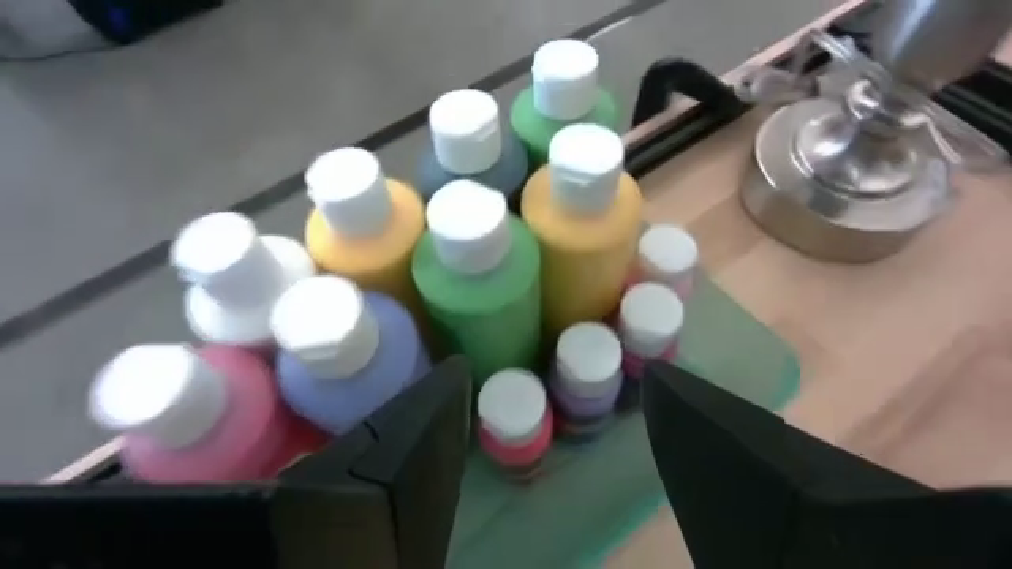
A gripper closing on the yellow paint bottle near column 581, row 206 needs an opening of about 4.4 cm.
In camera coordinates, the cap near column 160, row 389 has a depth of 14.7 cm.
The distance of the cap near column 160, row 389 from the yellow paint bottle near column 581, row 206 is about 15.2 cm.
